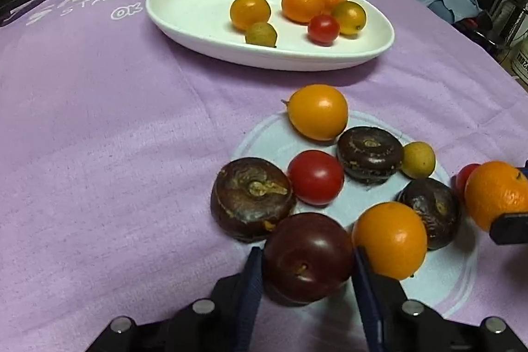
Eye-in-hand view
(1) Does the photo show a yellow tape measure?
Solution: no
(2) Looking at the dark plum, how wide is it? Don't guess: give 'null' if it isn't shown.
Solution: around 4 centimetres
